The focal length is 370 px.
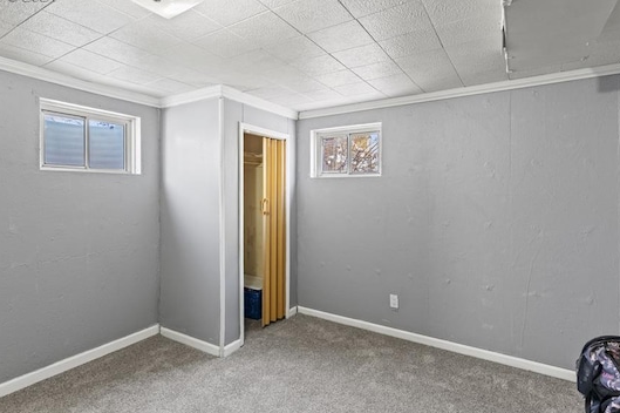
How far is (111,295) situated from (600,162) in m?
3.96

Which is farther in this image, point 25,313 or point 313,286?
point 313,286

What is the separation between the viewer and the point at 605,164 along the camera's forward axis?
273cm

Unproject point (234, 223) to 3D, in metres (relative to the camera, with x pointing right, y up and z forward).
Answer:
(-0.68, -0.15, 3.26)

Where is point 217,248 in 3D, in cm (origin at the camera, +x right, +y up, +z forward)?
(-81, -36, 314)

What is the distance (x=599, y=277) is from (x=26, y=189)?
13.7ft

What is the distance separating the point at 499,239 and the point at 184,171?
2784 mm

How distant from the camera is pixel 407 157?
11.5ft

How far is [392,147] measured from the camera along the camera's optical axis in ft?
11.8

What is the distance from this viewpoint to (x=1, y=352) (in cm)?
238

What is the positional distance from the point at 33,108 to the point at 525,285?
397 cm

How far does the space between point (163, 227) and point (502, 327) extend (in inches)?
124

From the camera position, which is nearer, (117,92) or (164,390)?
(164,390)

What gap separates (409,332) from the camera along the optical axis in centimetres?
351

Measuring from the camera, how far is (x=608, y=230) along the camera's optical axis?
2.73 metres

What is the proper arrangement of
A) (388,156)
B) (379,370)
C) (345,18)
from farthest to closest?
(388,156) > (379,370) > (345,18)

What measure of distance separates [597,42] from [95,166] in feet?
12.0

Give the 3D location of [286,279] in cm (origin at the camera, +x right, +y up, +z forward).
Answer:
(-27, -82, 405)

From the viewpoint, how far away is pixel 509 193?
305 cm

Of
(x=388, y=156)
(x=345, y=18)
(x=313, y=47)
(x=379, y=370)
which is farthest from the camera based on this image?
(x=388, y=156)

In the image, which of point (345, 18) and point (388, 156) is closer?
point (345, 18)

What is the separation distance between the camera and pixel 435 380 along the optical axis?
277cm

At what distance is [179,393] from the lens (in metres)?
2.50
